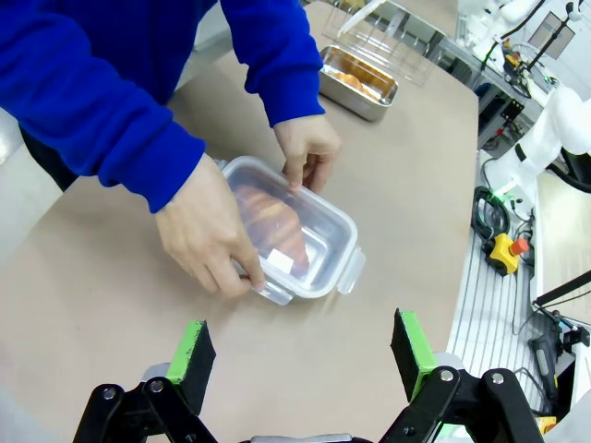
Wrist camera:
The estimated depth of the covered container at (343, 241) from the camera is 44.0 centimetres.
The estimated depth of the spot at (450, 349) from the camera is 61.0 centimetres.
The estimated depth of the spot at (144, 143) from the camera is 27.6 centimetres.
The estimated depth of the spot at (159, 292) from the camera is 37.6 centimetres.
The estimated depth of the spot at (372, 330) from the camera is 43.3 centimetres.
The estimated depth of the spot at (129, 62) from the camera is 40.1 centimetres.
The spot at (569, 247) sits 80.8 centimetres from the camera.
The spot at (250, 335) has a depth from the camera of 38.5 centimetres.
